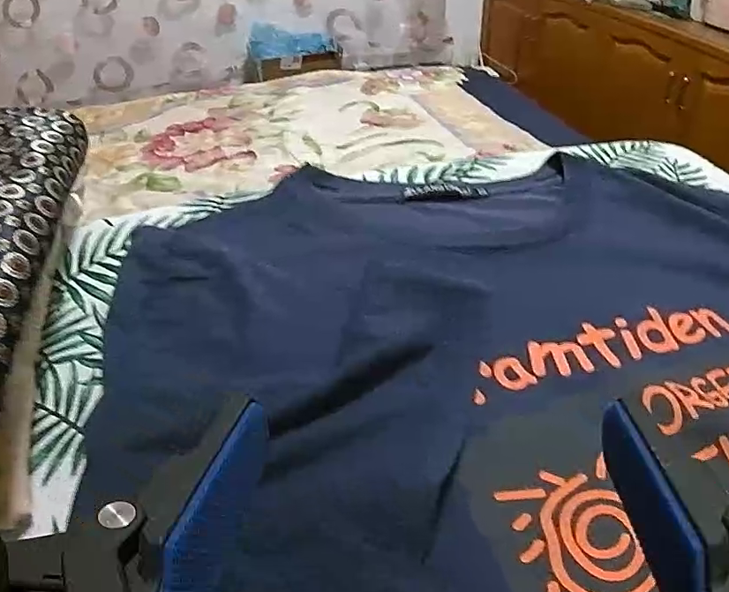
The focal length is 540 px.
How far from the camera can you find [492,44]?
204.5 centimetres

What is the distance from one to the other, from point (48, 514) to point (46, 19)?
6.492 ft

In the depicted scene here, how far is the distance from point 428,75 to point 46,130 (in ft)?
4.173

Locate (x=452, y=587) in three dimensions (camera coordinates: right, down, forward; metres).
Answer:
(0.027, 0.098, 0.163)

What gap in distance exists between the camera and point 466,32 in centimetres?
208.0

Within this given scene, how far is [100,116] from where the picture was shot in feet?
3.956

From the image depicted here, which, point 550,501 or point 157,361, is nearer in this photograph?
point 550,501

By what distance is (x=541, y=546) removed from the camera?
0.172m

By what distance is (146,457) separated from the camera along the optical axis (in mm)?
191

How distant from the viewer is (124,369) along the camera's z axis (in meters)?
0.226

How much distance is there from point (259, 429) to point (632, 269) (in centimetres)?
25.4

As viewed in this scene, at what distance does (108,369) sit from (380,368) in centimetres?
12.3

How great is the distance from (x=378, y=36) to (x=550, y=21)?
666 mm

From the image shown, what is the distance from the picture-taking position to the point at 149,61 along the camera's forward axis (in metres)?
1.745

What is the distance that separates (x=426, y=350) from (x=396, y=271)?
0.157ft

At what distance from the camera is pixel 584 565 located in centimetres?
16.5

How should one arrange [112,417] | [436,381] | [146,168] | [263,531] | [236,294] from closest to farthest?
[263,531] < [112,417] < [436,381] < [236,294] < [146,168]

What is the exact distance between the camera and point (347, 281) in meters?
0.284

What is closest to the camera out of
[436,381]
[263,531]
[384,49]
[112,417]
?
[263,531]

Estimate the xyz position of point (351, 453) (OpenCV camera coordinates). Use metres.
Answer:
(-0.006, 0.059, 0.201)

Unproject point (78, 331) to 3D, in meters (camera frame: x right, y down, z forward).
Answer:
(-0.154, 0.020, 0.263)

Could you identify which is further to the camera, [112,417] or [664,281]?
[664,281]

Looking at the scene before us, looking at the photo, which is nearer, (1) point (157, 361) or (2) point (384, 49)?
(1) point (157, 361)
